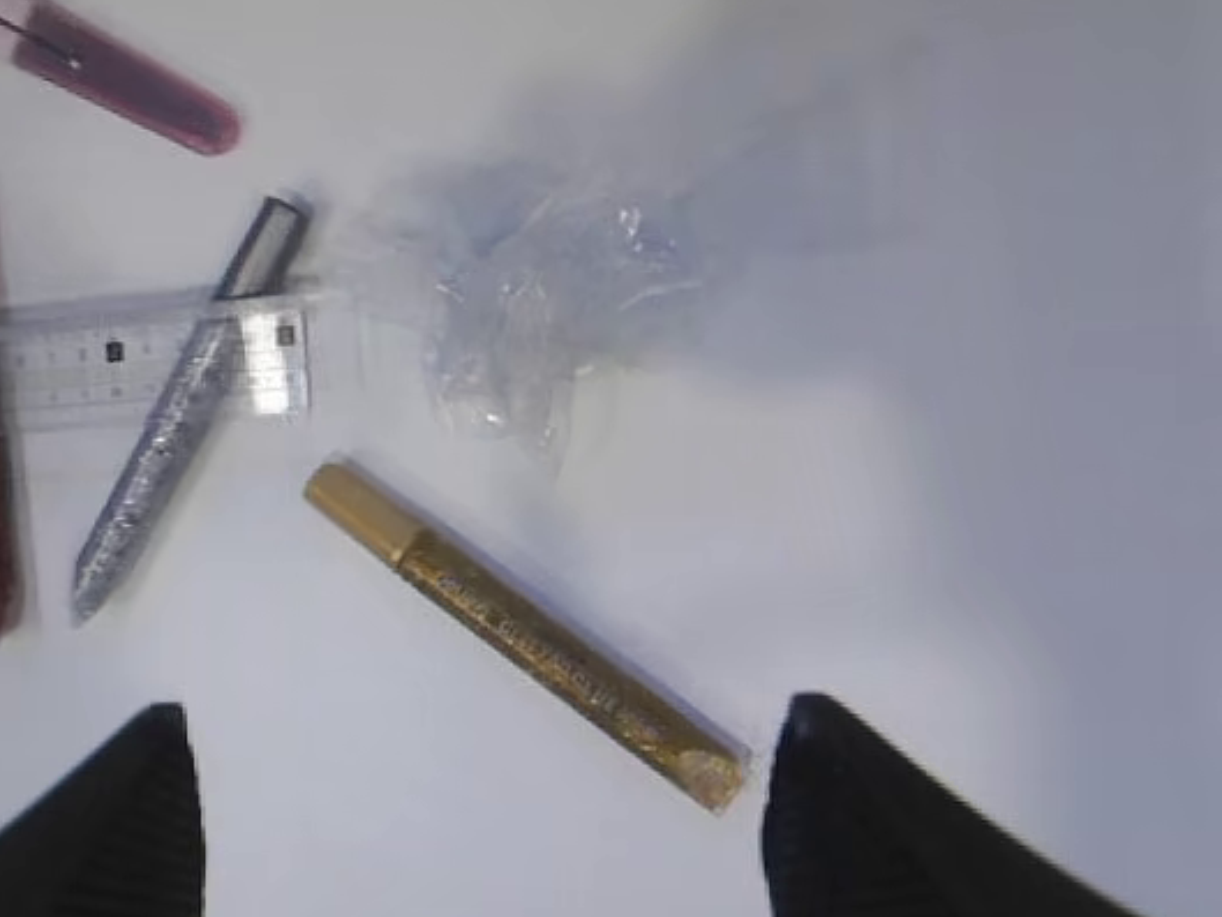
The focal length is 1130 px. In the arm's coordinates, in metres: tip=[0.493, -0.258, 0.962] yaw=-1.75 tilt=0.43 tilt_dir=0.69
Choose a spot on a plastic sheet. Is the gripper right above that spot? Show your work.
Plastic sheet: pixel (541, 294)
Going straight down, the gripper lands at: (686, 502)
Error right in the picture ~ -0.037 m
Error up in the picture ~ 0.049 m
Picture right, in the arm's axes = (cos(yaw), sin(yaw)) = (cos(-1.75), sin(-1.75)) = (-0.178, -0.984)
Picture up, in the arm's axes = (-sin(yaw), cos(yaw)) = (0.984, -0.178)
Move = error right * picture right + error up * picture up = -0.037 * (-0.178, -0.984) + 0.049 * (0.984, -0.178) = (0.055, 0.028) m
Goal = tip + move = (0.493, -0.258) + (0.055, 0.028) = (0.548, -0.230) m
Distance to move = sqrt(0.055**2 + 0.028**2) = 0.062 m
Lined up (within 0.02 m)? 0.062 >= 0.02, so no
